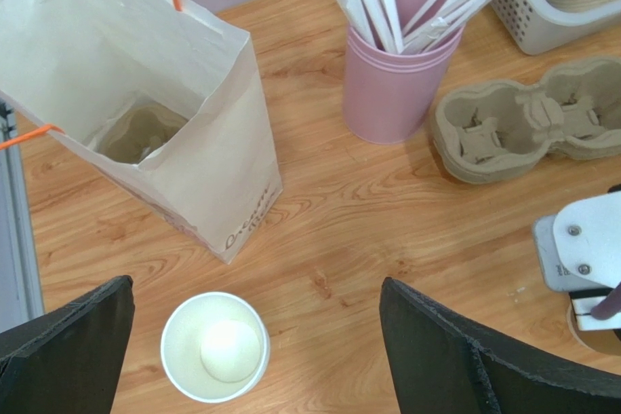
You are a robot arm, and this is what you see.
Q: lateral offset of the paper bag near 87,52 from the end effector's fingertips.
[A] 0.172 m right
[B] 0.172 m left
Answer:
B
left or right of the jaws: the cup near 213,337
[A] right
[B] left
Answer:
B
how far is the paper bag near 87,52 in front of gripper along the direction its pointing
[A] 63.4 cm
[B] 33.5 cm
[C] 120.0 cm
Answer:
B
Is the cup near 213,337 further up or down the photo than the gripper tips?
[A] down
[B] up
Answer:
A
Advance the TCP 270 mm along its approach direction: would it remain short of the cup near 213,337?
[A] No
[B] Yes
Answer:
A
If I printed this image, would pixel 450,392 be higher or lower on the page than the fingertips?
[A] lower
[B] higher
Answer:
A
